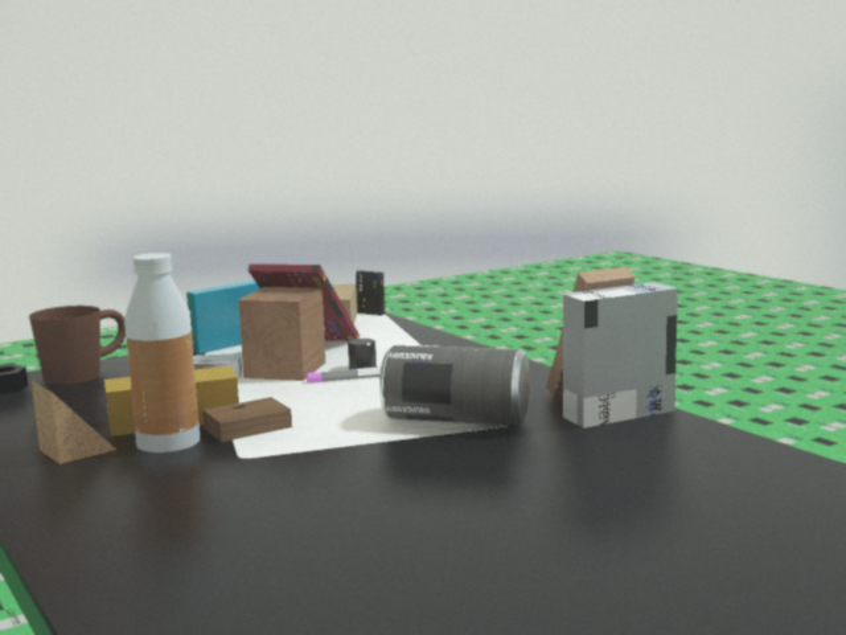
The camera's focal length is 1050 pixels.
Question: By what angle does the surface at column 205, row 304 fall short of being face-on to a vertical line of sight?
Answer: 90 deg.

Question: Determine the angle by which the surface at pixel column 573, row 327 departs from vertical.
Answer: 0 deg.

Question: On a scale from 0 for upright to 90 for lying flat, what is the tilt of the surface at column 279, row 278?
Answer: 49 deg.

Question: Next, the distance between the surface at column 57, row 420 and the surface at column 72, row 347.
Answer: 24 centimetres.

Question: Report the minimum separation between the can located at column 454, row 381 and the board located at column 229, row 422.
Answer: 8 centimetres.

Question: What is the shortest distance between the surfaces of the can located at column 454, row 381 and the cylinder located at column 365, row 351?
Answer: 12 centimetres.

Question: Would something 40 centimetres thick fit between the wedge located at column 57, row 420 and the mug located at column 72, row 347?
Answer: No.

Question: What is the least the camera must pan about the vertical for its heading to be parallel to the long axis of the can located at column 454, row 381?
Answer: 74 deg.

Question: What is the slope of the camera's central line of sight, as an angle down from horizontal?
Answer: 13 deg.

